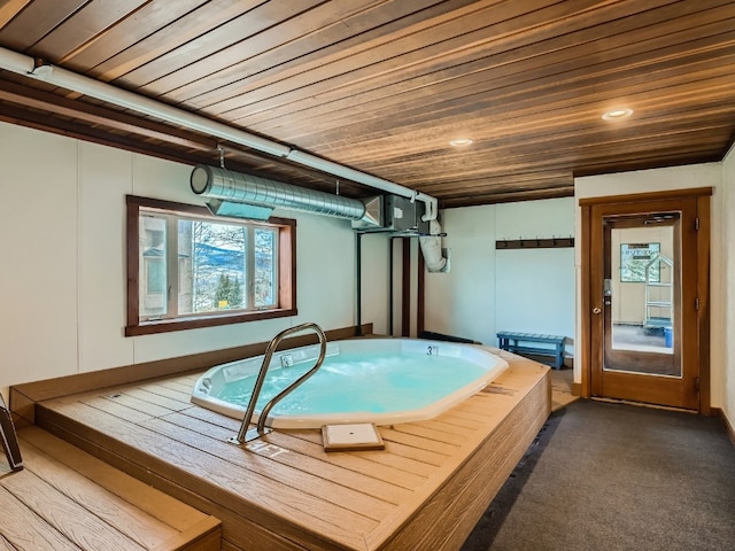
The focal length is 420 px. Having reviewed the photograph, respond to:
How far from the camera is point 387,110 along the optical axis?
103 inches

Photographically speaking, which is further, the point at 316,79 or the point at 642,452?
the point at 642,452

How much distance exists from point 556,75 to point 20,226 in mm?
3284

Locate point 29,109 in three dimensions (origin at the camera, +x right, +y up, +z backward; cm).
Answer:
(-210, 103, -263)

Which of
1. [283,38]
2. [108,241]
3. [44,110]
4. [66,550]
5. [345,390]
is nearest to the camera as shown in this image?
[66,550]

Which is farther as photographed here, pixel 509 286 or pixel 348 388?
pixel 509 286

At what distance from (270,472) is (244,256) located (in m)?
2.95

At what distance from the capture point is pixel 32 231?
108 inches

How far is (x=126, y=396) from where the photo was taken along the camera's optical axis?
9.42ft

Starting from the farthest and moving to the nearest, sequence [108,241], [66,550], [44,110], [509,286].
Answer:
[509,286] → [108,241] → [44,110] → [66,550]

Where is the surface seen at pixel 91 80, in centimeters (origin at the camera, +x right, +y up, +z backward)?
(-140, 98, -214)

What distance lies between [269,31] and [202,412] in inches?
81.9

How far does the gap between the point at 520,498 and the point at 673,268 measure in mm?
2817

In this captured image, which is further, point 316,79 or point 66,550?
point 316,79

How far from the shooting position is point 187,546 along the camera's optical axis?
4.97 feet

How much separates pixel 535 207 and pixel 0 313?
5.51 m

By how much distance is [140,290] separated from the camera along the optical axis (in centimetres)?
346

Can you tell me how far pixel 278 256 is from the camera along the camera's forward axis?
4734mm

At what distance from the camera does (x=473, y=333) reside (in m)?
6.11

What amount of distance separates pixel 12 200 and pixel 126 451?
1.80m

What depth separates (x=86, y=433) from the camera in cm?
231

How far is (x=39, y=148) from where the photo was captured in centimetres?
278

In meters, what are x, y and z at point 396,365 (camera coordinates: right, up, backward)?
(0.33, -1.01, -4.73)
